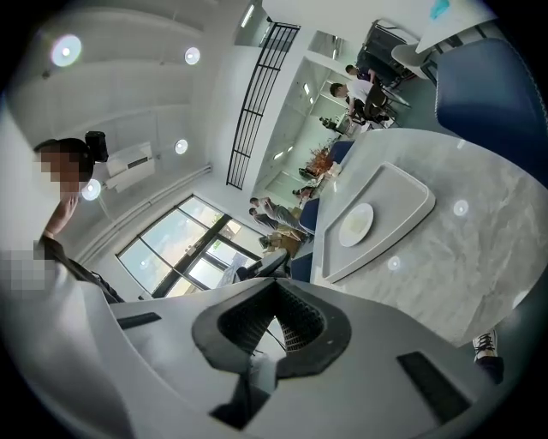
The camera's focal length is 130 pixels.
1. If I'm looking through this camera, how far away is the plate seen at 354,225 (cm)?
Roughly 38 centimeters
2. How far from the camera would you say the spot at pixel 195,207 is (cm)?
Roughly 419 centimeters
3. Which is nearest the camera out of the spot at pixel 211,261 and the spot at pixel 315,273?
The spot at pixel 315,273
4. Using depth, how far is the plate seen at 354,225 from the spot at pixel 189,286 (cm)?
Roughly 373 centimeters
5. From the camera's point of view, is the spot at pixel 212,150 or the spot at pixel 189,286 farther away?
The spot at pixel 212,150
